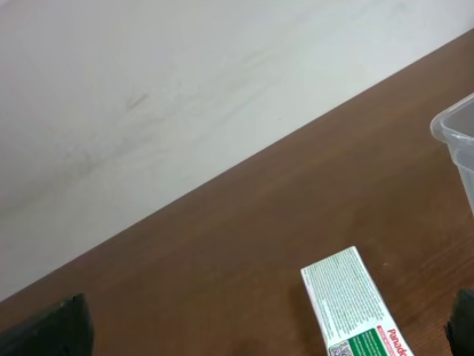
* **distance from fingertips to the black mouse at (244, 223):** no black mouse in this image
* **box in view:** YES
